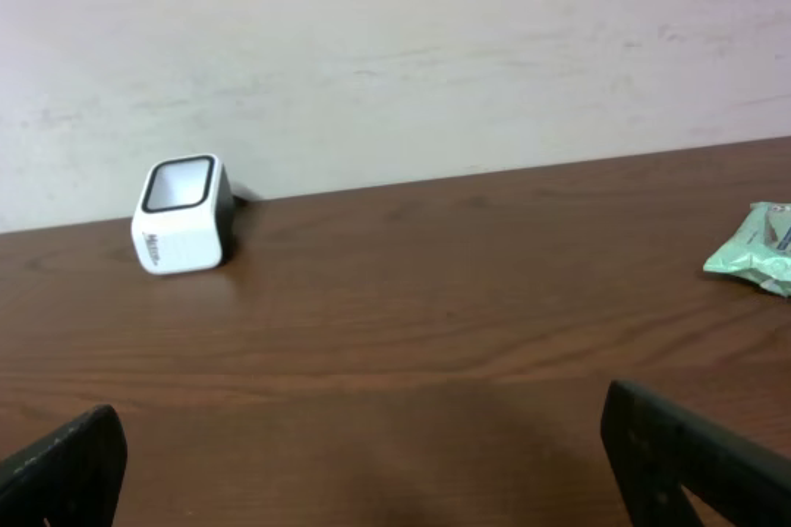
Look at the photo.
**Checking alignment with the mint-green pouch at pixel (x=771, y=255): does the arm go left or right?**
Right.

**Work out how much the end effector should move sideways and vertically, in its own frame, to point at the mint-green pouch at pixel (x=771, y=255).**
300 mm to the right and 65 mm down.

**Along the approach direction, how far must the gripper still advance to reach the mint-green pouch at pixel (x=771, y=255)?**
238 mm.

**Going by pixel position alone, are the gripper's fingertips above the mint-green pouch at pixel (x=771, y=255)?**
No.

